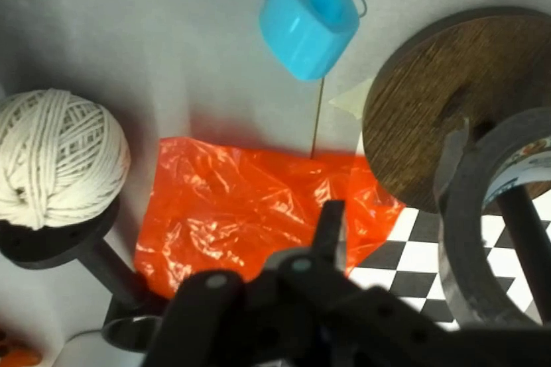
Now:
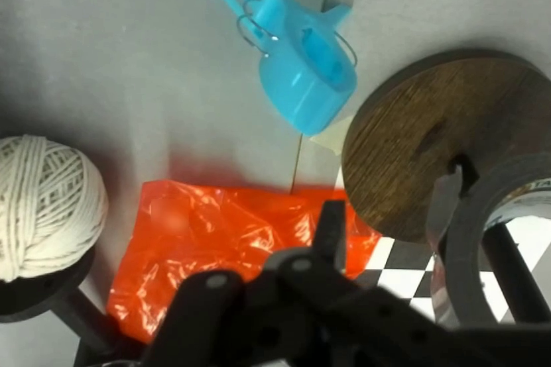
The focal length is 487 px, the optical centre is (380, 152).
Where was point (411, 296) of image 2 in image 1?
[435, 271]
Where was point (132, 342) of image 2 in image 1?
[158, 299]
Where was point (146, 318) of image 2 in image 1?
[172, 276]
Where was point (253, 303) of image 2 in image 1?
on the gripper
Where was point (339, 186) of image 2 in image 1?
[360, 152]
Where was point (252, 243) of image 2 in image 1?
[271, 206]
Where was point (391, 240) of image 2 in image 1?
[415, 211]
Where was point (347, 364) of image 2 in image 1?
on the gripper
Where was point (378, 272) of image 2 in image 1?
[401, 244]
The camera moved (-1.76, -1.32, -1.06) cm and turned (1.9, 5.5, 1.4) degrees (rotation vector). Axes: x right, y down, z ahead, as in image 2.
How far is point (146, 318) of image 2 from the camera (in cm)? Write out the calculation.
Same point in image 1: (172, 276)
Lens distortion: small
Corrected for the turn = (172, 276) rotated by (-1.9, -5.5, -1.4) degrees = (115, 306)
Parallax in x = 115 - 146 = -31 px
Pixels from centre = 115 - 380 = -265 px
Depth = (focal length × move right - pixels from centre × move ahead) / parallax = (487 × (-1.76) - (-265) × (-1.06)) / (-31) = (-857.12 - 280.9) / (-31) = -1138.02 / (-31) = 36.7 cm
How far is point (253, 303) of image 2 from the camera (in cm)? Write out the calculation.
Same point in image 1: it moves with the camera, so can't triangulate
Depth by eye ≈ 11.0 cm
